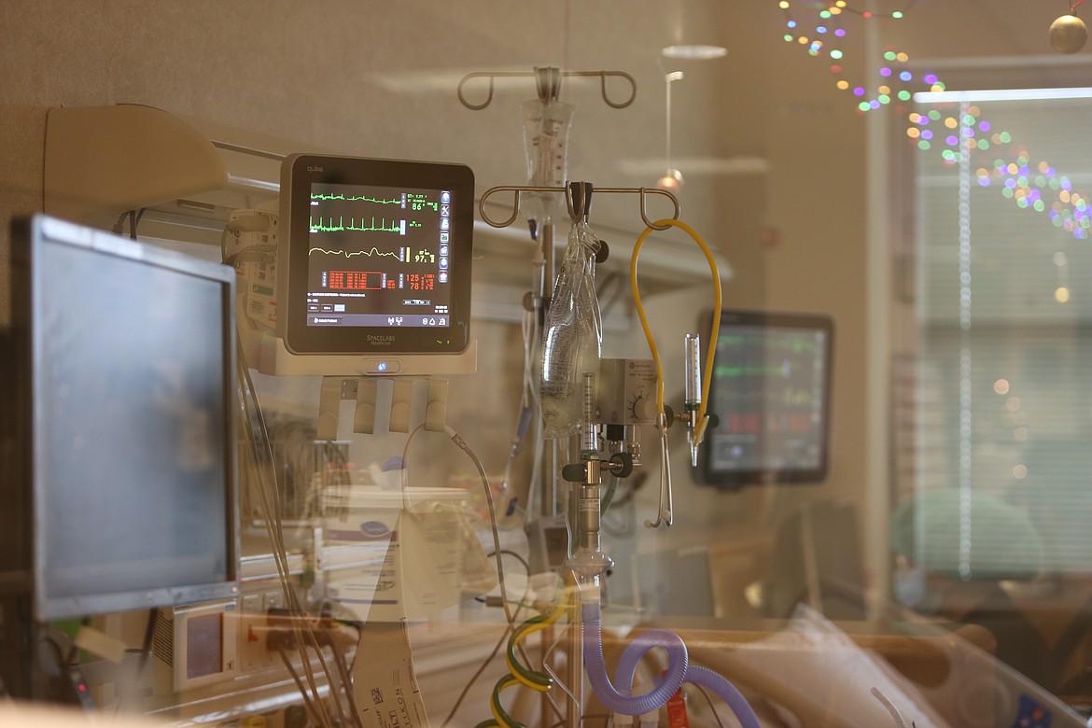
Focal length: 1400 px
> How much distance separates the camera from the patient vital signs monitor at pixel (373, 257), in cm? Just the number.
171.9
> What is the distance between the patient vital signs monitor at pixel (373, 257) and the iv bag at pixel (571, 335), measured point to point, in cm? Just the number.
26.1
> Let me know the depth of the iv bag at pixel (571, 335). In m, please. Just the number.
1.737
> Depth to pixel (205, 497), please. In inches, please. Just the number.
54.4
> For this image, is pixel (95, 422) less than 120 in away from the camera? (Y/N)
Y.
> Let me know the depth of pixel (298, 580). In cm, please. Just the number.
185.8
